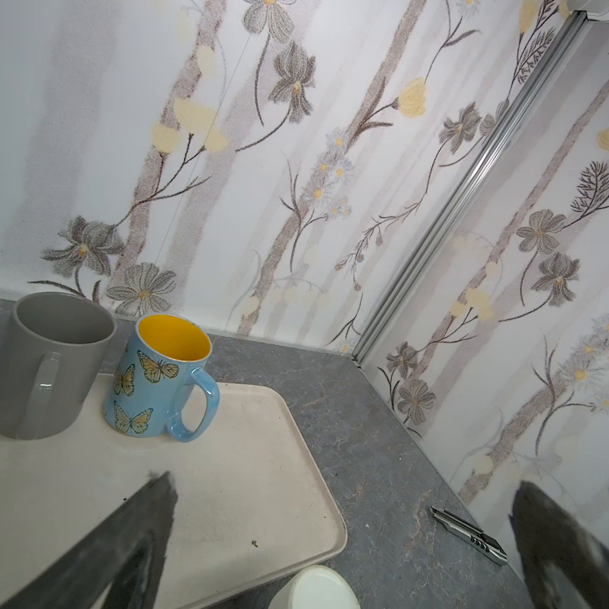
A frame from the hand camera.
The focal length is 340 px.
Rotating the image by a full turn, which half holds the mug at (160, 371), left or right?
left
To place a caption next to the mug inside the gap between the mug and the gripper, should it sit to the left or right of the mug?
right
